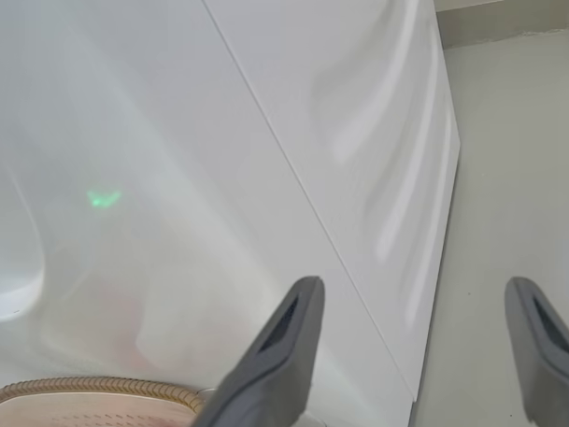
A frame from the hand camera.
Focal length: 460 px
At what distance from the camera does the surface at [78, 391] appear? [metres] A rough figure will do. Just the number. 0.44
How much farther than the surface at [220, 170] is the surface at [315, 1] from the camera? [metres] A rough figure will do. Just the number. 0.08
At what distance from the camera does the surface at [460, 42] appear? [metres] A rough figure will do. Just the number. 0.94
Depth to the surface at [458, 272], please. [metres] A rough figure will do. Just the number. 0.53
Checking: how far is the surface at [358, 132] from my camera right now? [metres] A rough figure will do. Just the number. 0.33
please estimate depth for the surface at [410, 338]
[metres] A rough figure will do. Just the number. 0.41
